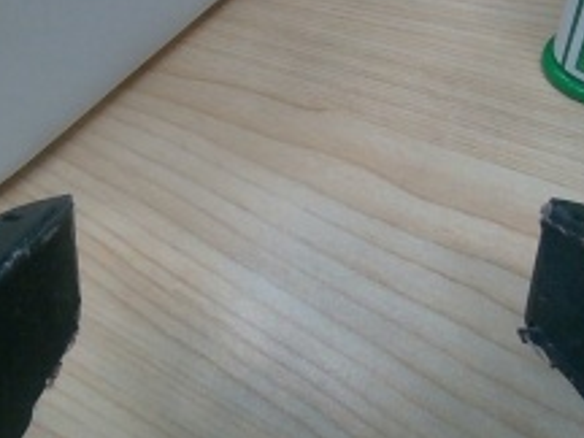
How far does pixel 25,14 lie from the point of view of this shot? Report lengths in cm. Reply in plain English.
Along the camera's viewing axis, pixel 25,14 is 15.1 cm out.
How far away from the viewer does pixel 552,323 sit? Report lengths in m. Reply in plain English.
In camera coordinates, pixel 552,323 has a depth of 0.093 m.
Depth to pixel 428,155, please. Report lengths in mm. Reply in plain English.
The range from the camera to pixel 428,155 is 164 mm.
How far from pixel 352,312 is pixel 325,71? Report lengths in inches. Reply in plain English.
The straight-line distance between pixel 325,71 and pixel 352,312 is 3.5 in.
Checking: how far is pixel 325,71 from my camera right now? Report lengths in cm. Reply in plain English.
Pixel 325,71 lies at roughly 19.2 cm from the camera.
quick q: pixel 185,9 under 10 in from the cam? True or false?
True
